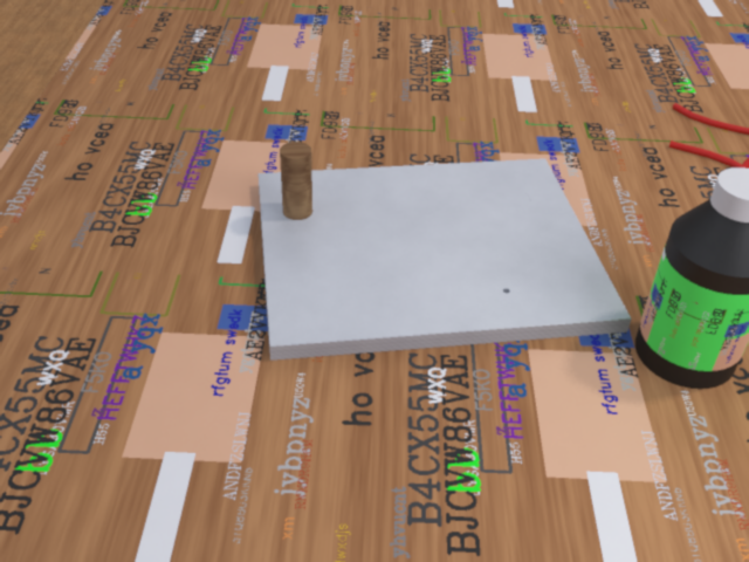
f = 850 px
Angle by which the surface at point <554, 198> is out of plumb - 90 degrees
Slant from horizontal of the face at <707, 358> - 90 degrees
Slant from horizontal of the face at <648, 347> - 89 degrees
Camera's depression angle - 41 degrees
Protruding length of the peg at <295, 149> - 2 inches
